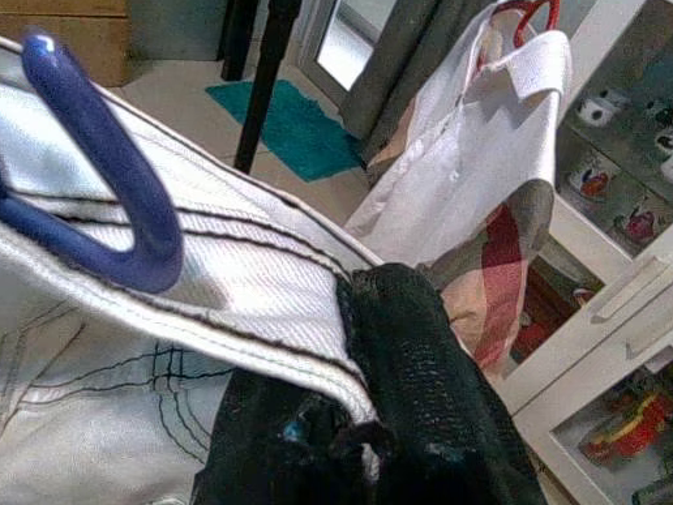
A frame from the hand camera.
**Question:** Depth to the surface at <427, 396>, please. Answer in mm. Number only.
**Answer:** 61

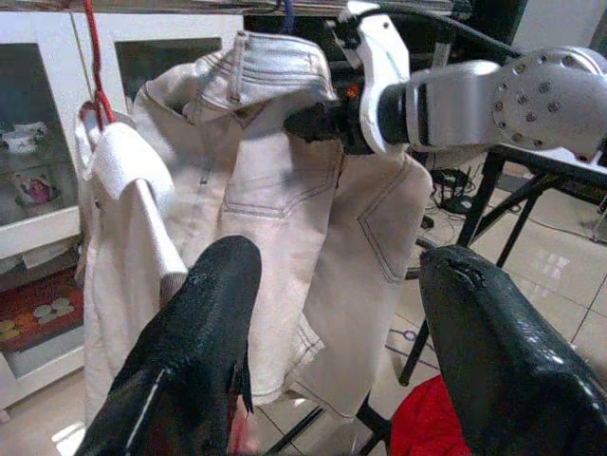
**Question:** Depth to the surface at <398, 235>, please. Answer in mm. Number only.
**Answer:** 396

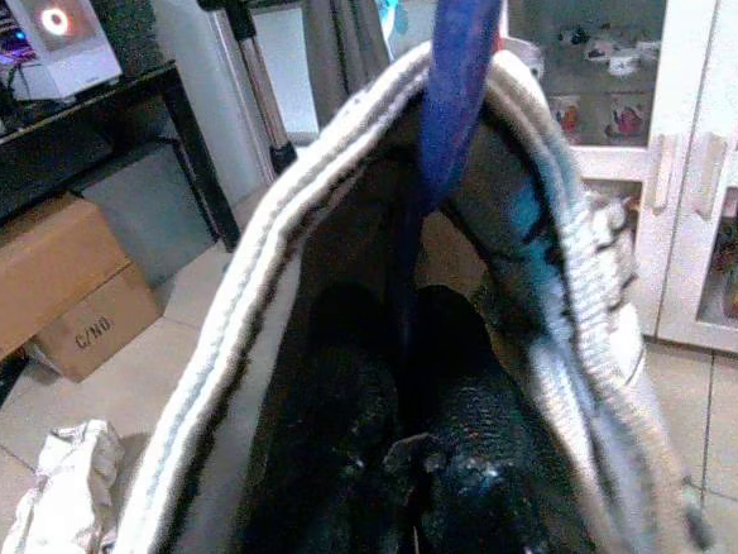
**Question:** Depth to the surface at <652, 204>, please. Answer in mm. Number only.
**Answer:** 900

